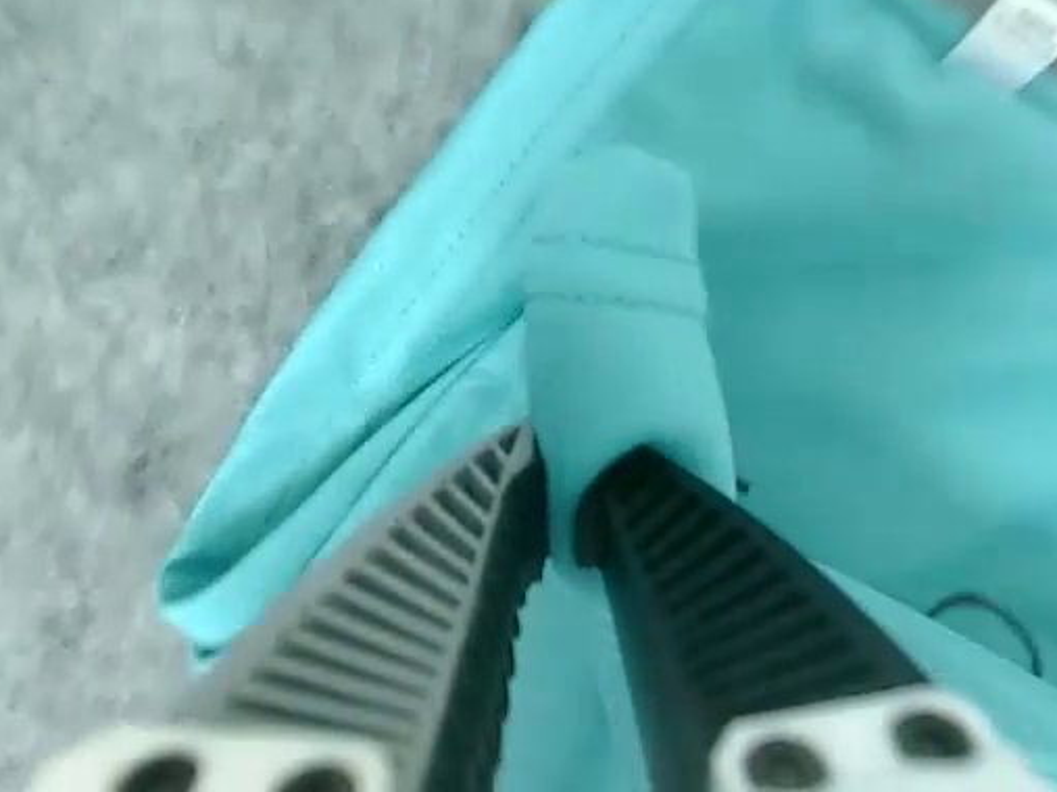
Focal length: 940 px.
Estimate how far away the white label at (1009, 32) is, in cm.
15.5
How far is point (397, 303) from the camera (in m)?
0.144
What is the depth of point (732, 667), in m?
0.086
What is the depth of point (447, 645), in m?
0.088
